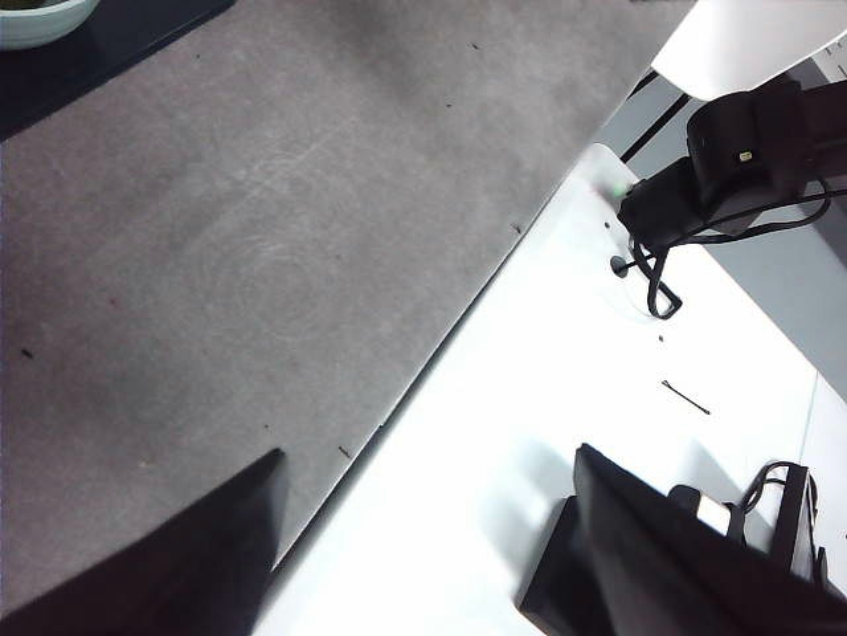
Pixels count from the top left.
**How far does the bowl at 24,27 sit to either side of the jaws? Use a full sentence.**
Centering the tool tip on the bowl at 24,27 calls for a sideways translation of 20.5 cm left.

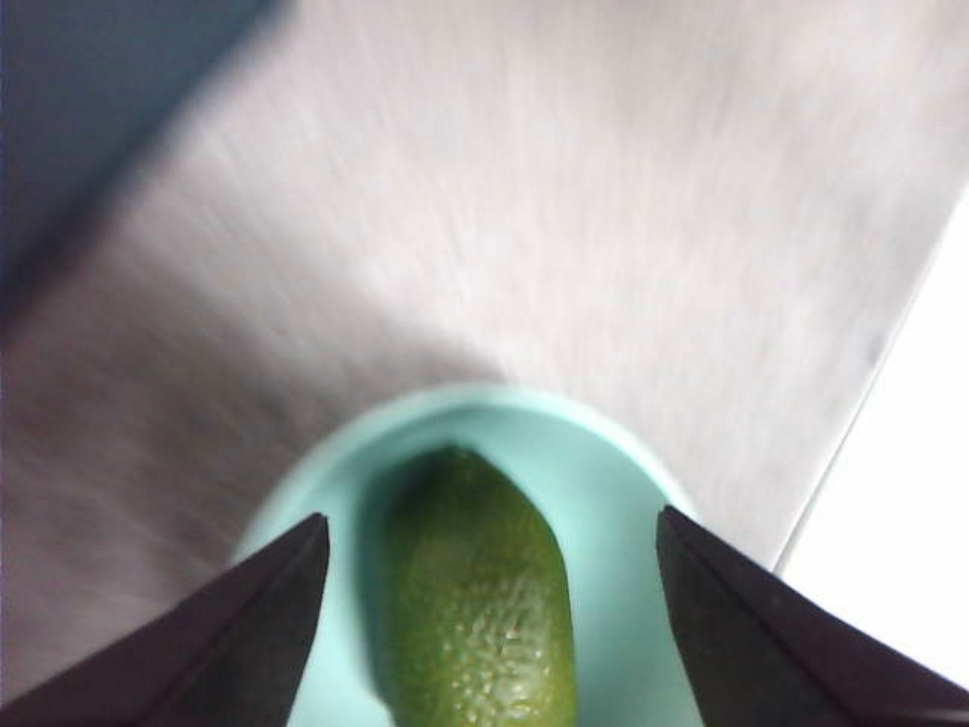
**How far does the bowl at 591,477 sit to either side of the jaws? Use a full sentence.**
Centering the tool tip on the bowl at 591,477 calls for a sideways translation of 2.5 cm right.

